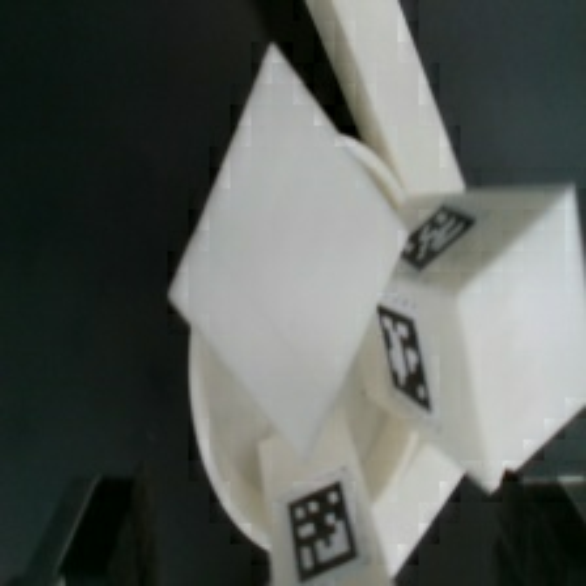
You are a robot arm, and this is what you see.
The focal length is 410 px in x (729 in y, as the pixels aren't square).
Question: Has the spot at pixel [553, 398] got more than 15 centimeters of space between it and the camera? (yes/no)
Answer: No

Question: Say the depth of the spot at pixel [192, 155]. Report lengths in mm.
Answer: 176 millimeters

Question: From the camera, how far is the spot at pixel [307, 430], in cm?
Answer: 8.6 centimeters

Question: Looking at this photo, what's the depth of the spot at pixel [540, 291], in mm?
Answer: 110 millimeters

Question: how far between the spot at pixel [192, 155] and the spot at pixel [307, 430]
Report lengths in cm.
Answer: 11.2 centimeters

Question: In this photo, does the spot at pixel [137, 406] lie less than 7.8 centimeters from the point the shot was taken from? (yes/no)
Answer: No

